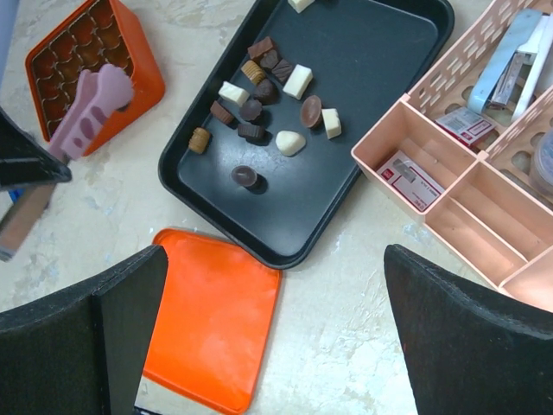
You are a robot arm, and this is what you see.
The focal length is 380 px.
<question>I'm aiming for the black tray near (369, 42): left or right from here?</question>
<answer>right</answer>
<question>Align with the stapler near (524, 47): left or right?</question>
<answer>right</answer>
<question>Relative to the TCP, is the chocolate near (310, 114) off to the right? Return a boolean.</question>
<answer>true</answer>
<question>What's the approach-axis offset to the stapler near (524, 47) from the fingertips?</question>
<answer>roughly 255mm</answer>
